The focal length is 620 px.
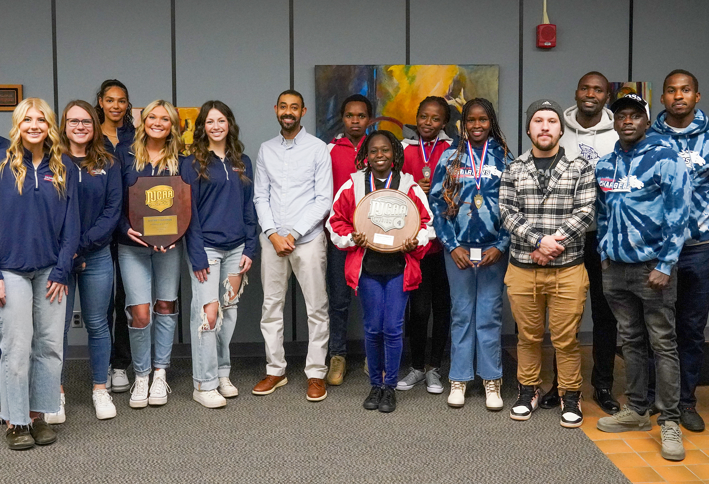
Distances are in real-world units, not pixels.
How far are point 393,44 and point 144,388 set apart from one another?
2810mm

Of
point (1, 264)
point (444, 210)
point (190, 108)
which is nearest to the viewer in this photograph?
point (1, 264)

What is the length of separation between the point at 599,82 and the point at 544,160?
0.60m

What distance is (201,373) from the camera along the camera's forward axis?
3406mm

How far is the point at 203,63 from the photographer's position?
14.1ft

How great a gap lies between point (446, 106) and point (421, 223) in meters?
0.82

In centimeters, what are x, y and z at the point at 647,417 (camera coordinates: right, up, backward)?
(144, -87, -303)

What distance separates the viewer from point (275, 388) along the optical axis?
3672mm

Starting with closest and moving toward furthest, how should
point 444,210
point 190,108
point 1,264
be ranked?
1. point 1,264
2. point 444,210
3. point 190,108

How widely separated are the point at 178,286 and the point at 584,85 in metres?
2.52

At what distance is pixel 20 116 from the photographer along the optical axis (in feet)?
9.02

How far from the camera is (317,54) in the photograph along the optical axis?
434 centimetres

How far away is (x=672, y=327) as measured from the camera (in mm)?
2857

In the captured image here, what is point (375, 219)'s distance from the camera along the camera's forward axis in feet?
10.4

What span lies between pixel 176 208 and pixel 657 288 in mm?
2366

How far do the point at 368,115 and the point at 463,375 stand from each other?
1.64 meters

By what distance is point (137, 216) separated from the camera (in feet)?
10.5

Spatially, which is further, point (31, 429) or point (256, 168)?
point (256, 168)

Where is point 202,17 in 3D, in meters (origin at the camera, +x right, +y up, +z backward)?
(-1.05, 1.56, -4.28)

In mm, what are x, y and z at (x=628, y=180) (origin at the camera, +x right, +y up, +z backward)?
(1266, 286, -2848)

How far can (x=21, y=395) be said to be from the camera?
2816 millimetres

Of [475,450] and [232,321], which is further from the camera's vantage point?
[232,321]

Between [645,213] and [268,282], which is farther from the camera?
[268,282]
